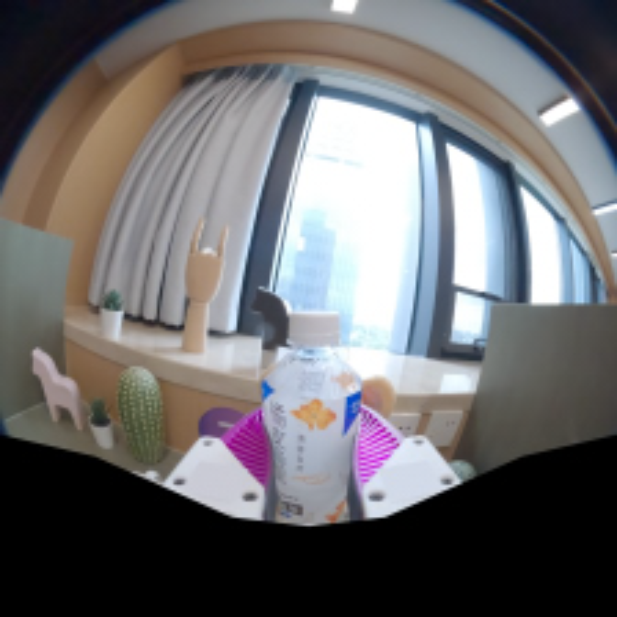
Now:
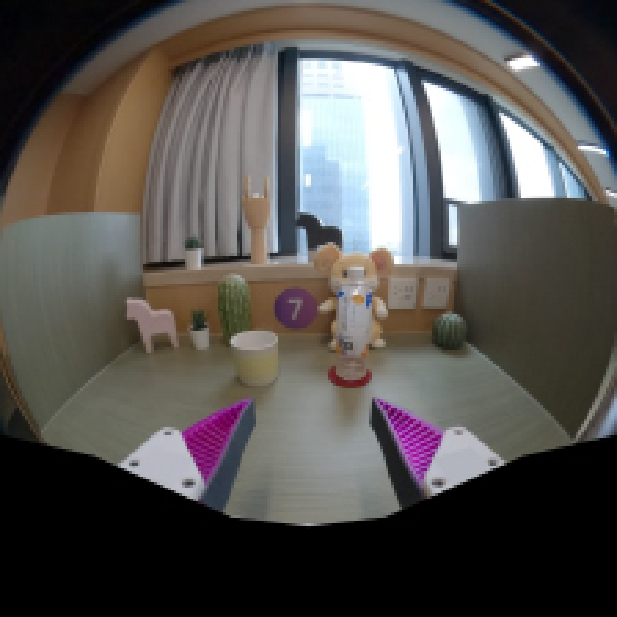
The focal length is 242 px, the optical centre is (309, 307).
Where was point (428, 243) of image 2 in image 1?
[427, 339]
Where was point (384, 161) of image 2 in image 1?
[388, 231]
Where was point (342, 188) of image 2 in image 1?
[333, 259]
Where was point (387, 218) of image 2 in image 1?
[380, 303]
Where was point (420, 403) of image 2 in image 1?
out of view
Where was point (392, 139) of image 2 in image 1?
[401, 205]
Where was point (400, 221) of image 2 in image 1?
[396, 308]
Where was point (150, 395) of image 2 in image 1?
out of view
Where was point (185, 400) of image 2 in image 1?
out of view
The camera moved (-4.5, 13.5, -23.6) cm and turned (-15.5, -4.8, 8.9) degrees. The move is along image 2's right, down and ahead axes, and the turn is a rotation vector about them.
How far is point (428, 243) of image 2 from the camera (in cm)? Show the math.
Same point in image 1: (427, 339)
Lens distortion: too large to triangulate
Depth by eye: about 113.0 cm
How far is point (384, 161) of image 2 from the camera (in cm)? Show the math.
Same point in image 1: (388, 231)
Lens distortion: too large to triangulate
Depth by eye: about 113.3 cm
